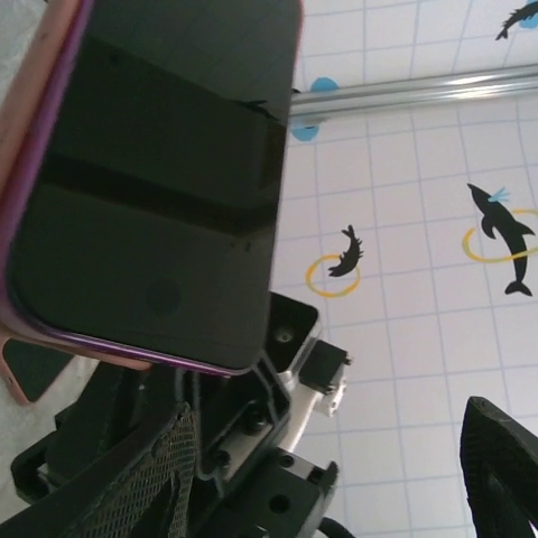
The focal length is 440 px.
how far is the pink phone case @ (x=16, y=157) off the gripper centerline, left or right? Answer: Left 55 mm.
Estimate the distance from the camera to the pink phone case @ (x=16, y=157). Answer: 76 mm.
To get the pink phone case @ (x=16, y=157) straight ahead of the gripper, up or down in its camera view? Answer: Up.
